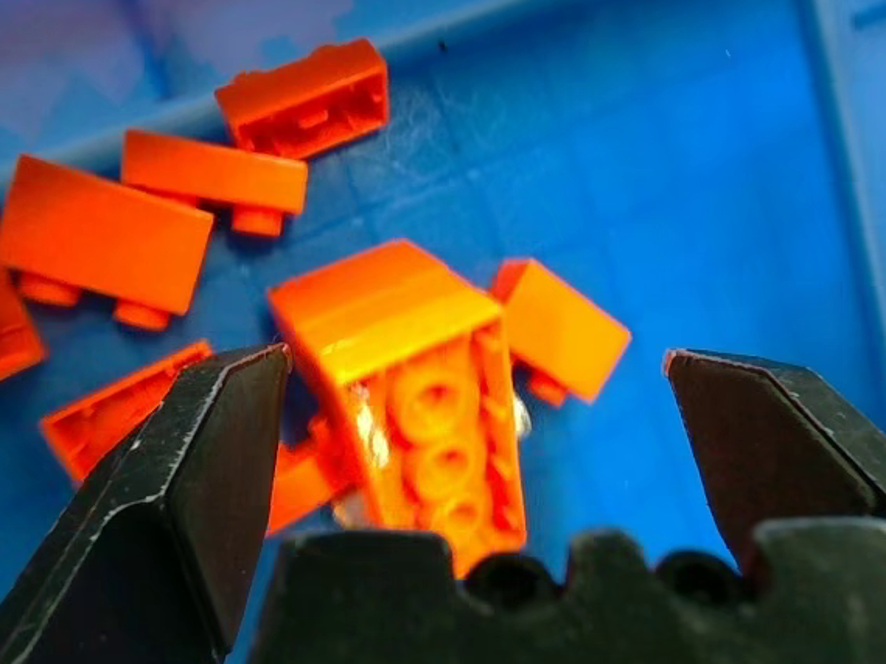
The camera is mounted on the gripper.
[request] 5 centimetres wide hole, the orange block at 76,230 pass or not
Reply YES or NO.
[reply] YES
